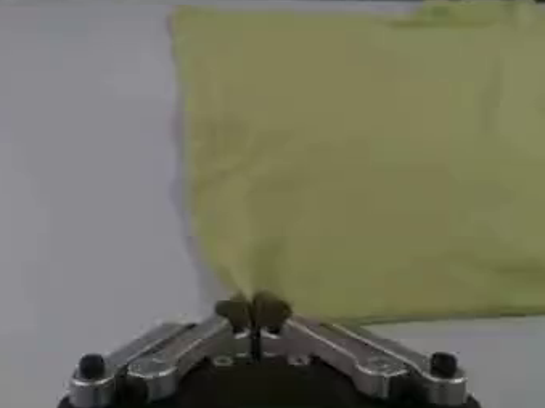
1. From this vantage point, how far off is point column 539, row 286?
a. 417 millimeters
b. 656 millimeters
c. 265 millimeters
c. 265 millimeters
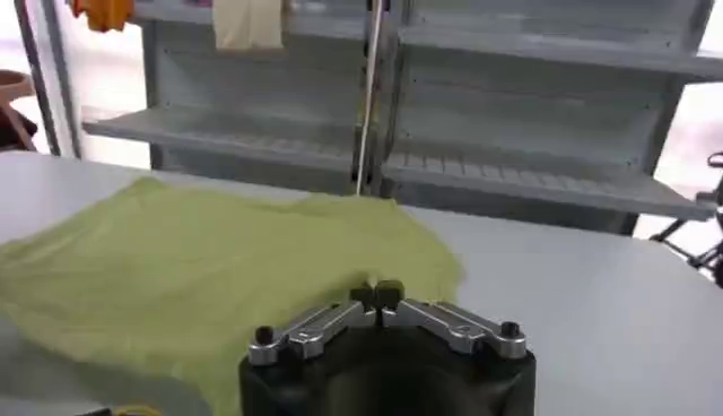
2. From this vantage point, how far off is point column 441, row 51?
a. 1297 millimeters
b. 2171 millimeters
a. 1297 millimeters
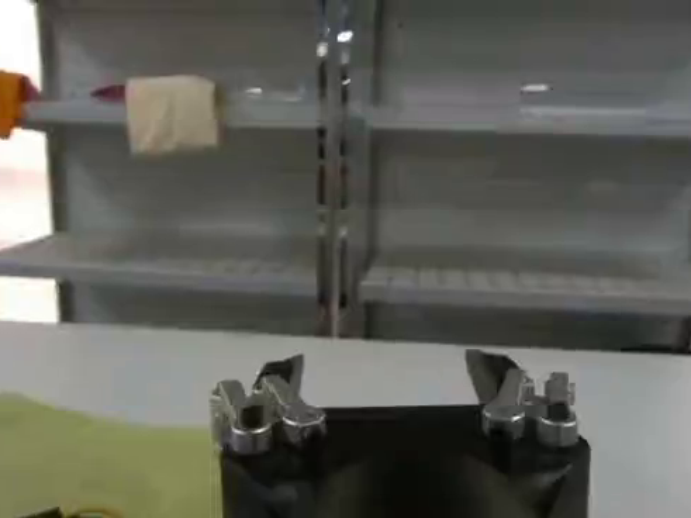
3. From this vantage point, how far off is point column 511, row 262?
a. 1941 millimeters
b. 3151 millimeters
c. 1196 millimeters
c. 1196 millimeters
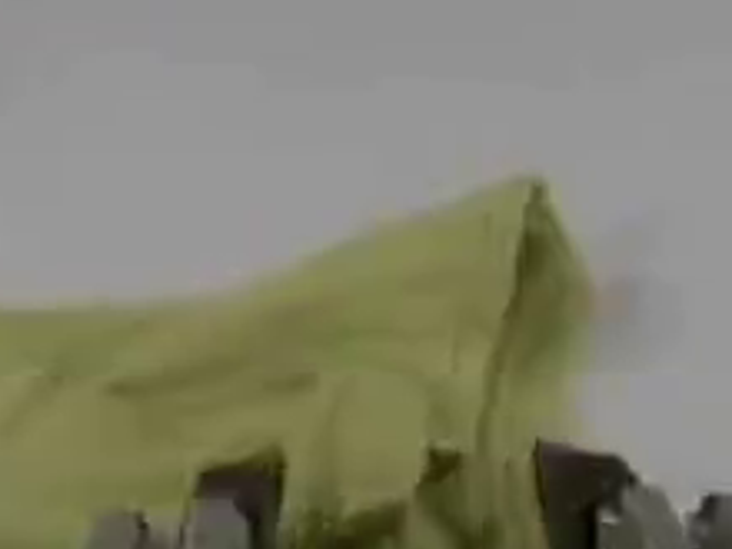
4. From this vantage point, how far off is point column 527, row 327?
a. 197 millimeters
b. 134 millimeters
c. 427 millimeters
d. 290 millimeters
d. 290 millimeters
